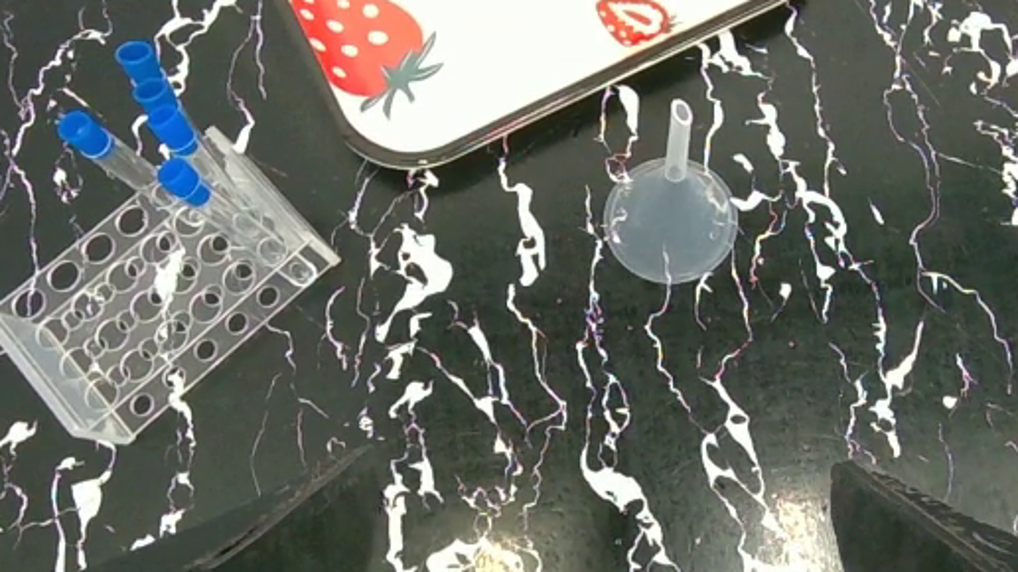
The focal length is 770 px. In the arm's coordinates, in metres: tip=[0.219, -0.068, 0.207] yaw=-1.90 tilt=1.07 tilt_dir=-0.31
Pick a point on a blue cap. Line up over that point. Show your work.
Blue cap: pixel (176, 176)
Where the gripper would land: (627, 508)
Error right in the image ≈ -0.173 m
Error up in the image ≈ 0.120 m
Image right, in the arm's axes = (cos(yaw), sin(yaw)) = (cos(-1.90), sin(-1.90)) = (-0.323, -0.946)
Image up, in the arm's axes = (-sin(yaw), cos(yaw)) = (0.946, -0.323)
Move = error right × image right + error up × image up = -0.173 × (-0.323, -0.946) + 0.120 × (0.946, -0.323) = (0.169, 0.125) m
New position = tip + move = (0.219, -0.068) + (0.169, 0.125) = (0.388, 0.057) m
Distance to move = √(0.169² + 0.125²) = 0.210 m
Lined up before moving (within 0.02 m)? 0.210 ≥ 0.02, so no
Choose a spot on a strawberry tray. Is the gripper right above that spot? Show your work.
Strawberry tray: pixel (456, 14)
Where the gripper would land: (627, 508)
Error right in the image ≈ -0.090 m
Error up in the image ≈ 0.249 m
Image right, in the arm's axes = (cos(yaw), sin(yaw)) = (cos(-1.90), sin(-1.90)) = (-0.323, -0.946)
Image up, in the arm's axes = (-sin(yaw), cos(yaw)) = (0.946, -0.323)
Move = error right × image right + error up × image up = -0.090 × (-0.323, -0.946) + 0.249 × (0.946, -0.323) = (0.265, 0.005) m
New position = tip + move = (0.219, -0.068) + (0.265, 0.005) = (0.484, -0.063) m
Distance to move = √(0.265² + 0.005²) = 0.265 m
Lined up (within 0.02 m)? 0.265 ≥ 0.02, so no
